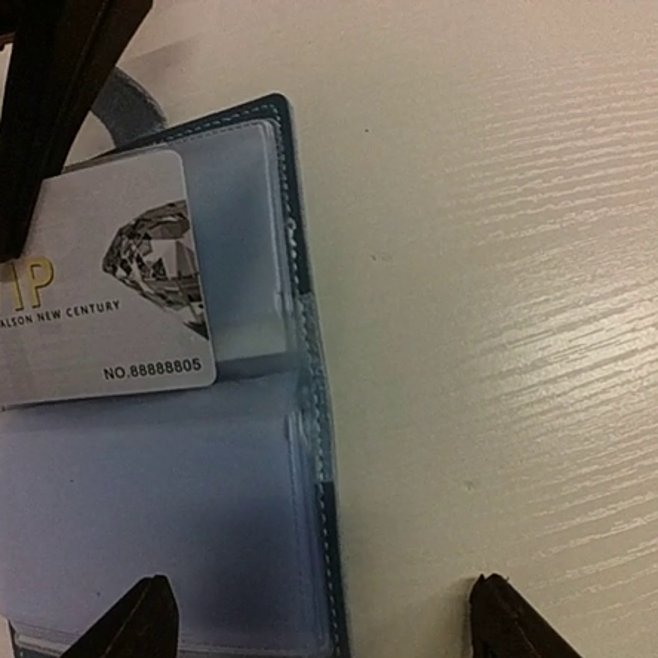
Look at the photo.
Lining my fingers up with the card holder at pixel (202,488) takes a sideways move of 2.6 cm to the left.
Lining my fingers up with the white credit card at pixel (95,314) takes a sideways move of 4.9 cm to the left.
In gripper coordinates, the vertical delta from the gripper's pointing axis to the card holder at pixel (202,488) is 1.5 cm up.
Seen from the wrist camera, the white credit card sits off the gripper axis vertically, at 5.0 cm up.
